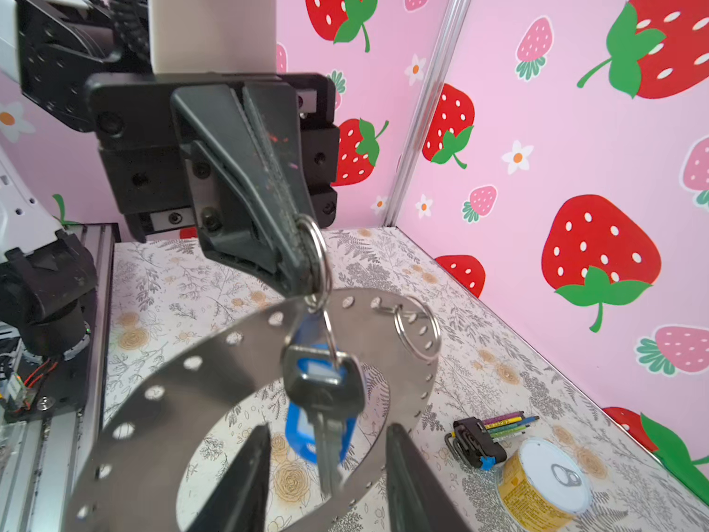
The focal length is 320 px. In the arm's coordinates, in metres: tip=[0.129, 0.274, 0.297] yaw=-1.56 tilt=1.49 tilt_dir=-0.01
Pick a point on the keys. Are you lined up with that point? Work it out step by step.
Keys: at (321, 380)
Where the gripper would land if lowered vertically: (324, 444)
Error right in the picture ~ -0.006 m
Error up in the picture ~ 0.003 m
Picture right, in the arm's axes = (cos(yaw), sin(yaw)) = (cos(-1.56), sin(-1.56)) = (0.011, -1.000)
Picture up, in the arm's axes = (-sin(yaw), cos(yaw)) = (1.000, 0.011)
Move = error right * picture right + error up * picture up = -0.006 * (0.011, -1.000) + 0.003 * (1.000, 0.011) = (0.003, 0.006) m
Target = tip + move = (0.129, 0.274) + (0.003, 0.006) = (0.132, 0.280) m
Distance to move = sqrt(0.003**2 + 0.006**2) = 0.007 m
Lined up (within 0.02 m)? 0.007 < 0.02, so yes
